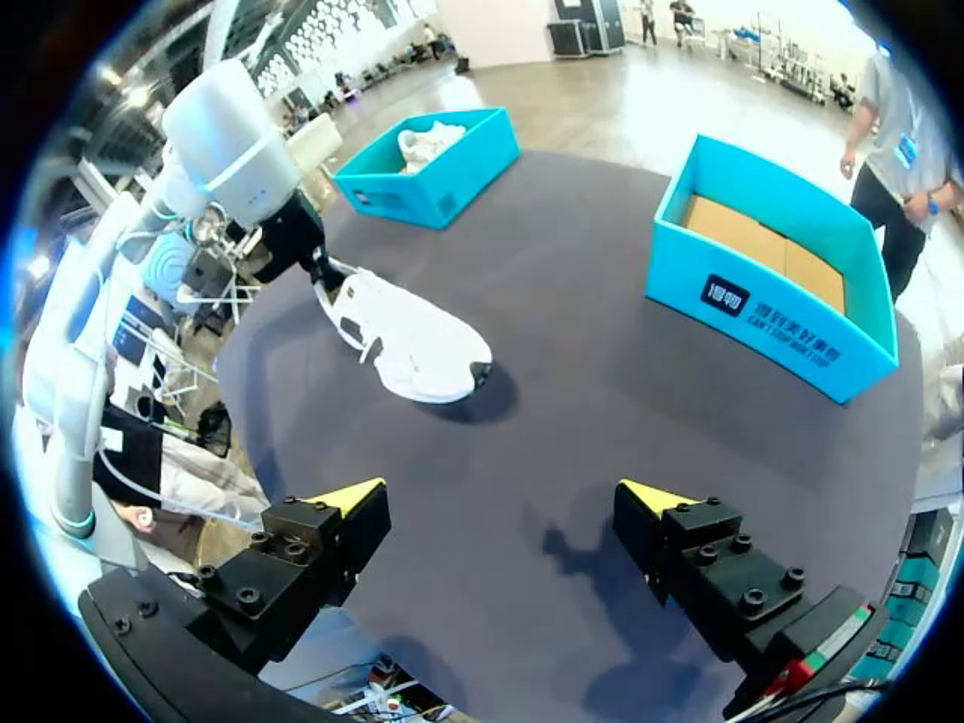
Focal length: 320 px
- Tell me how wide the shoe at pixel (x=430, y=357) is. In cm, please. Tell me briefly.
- 9.5 centimeters
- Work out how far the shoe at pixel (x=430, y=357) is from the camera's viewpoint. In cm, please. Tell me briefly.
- 31.8 centimeters from the camera.
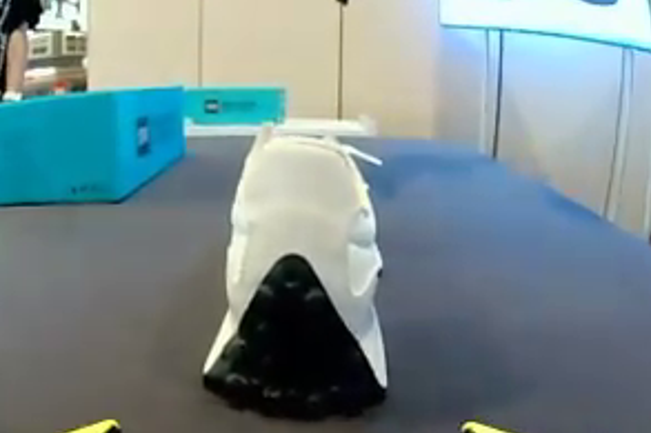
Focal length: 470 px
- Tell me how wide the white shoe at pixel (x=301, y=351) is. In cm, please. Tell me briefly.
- 6.6 centimeters
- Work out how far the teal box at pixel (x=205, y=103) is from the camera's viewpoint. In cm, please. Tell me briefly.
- 188.0 centimeters from the camera.
